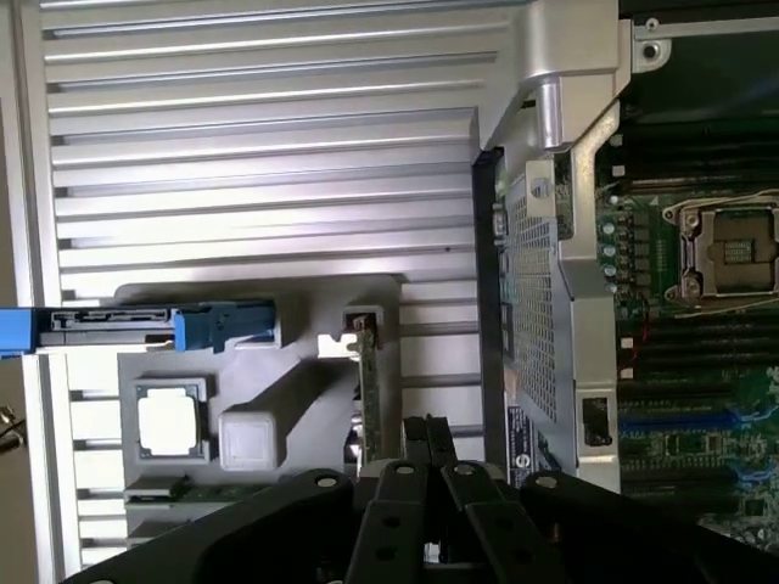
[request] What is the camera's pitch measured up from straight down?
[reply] About 3 degrees
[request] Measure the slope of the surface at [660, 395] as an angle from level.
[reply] About 3 degrees
